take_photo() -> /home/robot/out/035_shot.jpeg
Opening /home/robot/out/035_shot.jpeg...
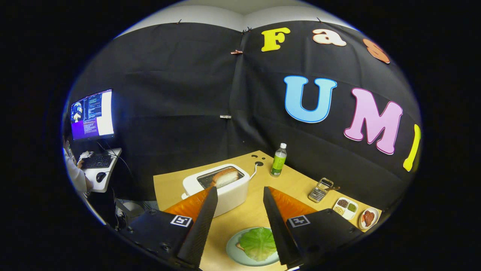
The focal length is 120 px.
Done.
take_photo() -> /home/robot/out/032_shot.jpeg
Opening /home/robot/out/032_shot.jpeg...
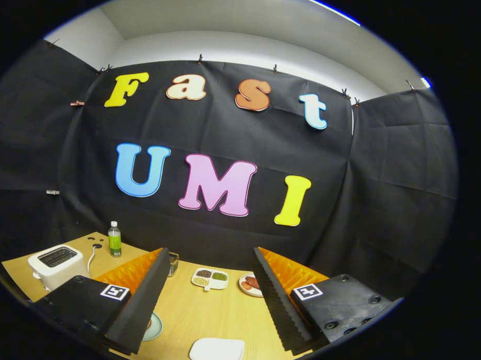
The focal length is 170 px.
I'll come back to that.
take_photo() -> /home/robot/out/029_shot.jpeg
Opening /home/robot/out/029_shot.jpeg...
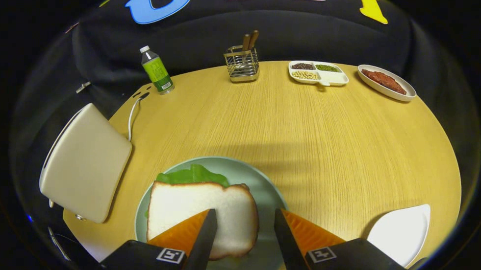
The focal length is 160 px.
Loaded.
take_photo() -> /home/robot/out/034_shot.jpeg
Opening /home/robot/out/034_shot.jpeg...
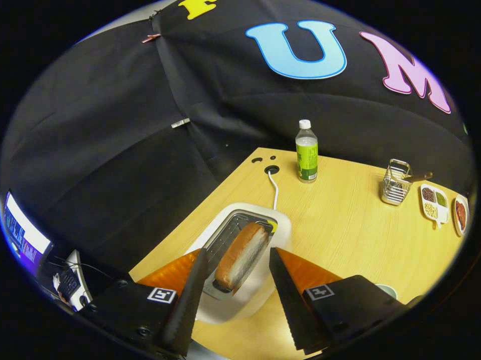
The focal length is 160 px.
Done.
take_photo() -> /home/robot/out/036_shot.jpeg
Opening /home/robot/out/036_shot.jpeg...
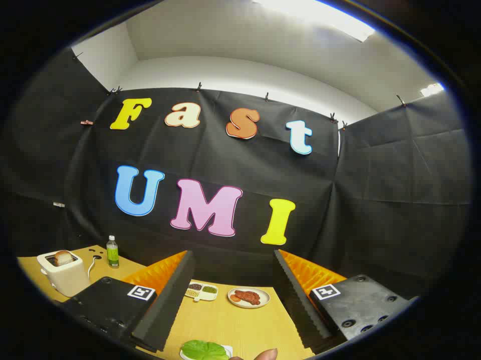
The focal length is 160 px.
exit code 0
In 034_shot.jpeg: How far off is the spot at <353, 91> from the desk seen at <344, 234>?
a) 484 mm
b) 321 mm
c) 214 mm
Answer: a) 484 mm
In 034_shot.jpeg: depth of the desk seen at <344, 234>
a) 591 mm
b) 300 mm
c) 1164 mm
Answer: b) 300 mm
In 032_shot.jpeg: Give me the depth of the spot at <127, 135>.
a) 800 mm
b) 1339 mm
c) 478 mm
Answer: a) 800 mm
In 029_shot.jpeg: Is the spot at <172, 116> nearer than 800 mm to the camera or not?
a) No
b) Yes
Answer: b) Yes
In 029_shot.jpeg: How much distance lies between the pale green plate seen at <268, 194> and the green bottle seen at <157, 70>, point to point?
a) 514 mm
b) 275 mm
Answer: a) 514 mm
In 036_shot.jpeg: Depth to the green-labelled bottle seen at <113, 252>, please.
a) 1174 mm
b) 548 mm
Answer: b) 548 mm
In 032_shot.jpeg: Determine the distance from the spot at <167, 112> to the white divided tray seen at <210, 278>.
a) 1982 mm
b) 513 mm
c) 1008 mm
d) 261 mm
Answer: c) 1008 mm
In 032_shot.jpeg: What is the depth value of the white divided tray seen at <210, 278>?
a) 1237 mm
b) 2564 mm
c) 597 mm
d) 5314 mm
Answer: c) 597 mm
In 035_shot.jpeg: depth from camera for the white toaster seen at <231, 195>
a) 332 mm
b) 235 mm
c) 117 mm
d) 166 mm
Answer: a) 332 mm
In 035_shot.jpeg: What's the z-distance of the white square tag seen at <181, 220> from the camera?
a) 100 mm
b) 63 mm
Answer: b) 63 mm
